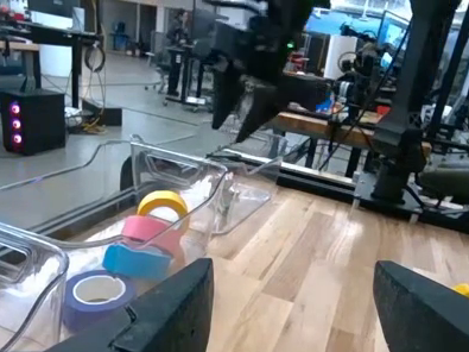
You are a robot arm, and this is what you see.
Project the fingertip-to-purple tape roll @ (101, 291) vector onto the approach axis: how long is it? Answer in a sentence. Looking down the gripper's axis, the fingertips are behind the purple tape roll @ (101, 291) by 19.5 cm.
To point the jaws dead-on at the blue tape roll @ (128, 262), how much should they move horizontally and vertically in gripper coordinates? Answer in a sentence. Aligning the claw with the blue tape roll @ (128, 262) in the gripper frame takes 13.6 cm left and 10.8 cm down.
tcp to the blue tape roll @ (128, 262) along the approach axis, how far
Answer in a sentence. The gripper's remaining advance to be level with the blue tape roll @ (128, 262) is 22.9 cm.
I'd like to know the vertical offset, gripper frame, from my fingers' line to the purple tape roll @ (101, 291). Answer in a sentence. Looking through the wrist camera, the vertical separation between the gripper's forward line and the purple tape roll @ (101, 291) is 12.0 cm down.
